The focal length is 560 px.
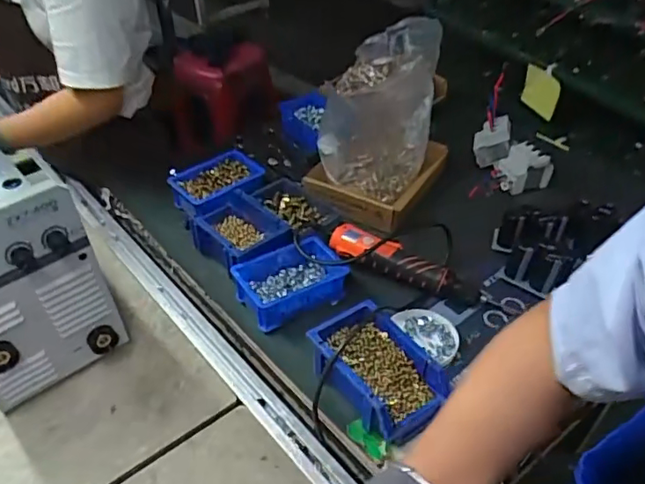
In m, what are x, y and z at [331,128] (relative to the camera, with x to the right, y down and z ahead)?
(0.016, -0.215, 1.121)

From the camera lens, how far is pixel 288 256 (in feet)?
2.713

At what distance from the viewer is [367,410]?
61.5 cm

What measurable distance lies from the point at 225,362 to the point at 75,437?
0.209 m

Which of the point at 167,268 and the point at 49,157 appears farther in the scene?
the point at 49,157

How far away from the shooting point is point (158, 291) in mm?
869

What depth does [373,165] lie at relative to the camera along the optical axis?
101.3 centimetres

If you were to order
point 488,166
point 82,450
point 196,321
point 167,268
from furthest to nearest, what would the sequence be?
point 488,166, point 167,268, point 196,321, point 82,450

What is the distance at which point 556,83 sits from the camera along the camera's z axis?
1.272 metres

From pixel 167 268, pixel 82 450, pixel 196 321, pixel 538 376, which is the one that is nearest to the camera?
pixel 538 376

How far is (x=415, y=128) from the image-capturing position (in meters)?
0.982

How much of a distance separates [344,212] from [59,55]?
514 mm

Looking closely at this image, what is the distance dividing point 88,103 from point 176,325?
39.3cm

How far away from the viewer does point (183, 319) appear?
0.818 meters

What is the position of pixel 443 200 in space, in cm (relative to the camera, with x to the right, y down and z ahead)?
(20.1, -6.5, 95.3)

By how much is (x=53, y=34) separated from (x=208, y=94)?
59.11 inches

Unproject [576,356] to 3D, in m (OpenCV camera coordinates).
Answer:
(0.168, 0.077, 0.369)

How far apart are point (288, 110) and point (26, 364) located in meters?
0.714

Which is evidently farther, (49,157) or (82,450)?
(49,157)

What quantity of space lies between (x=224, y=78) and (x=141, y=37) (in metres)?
1.148

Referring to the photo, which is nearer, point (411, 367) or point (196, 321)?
point (411, 367)

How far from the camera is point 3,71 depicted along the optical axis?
106.2 cm

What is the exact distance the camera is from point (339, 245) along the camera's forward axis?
847 millimetres
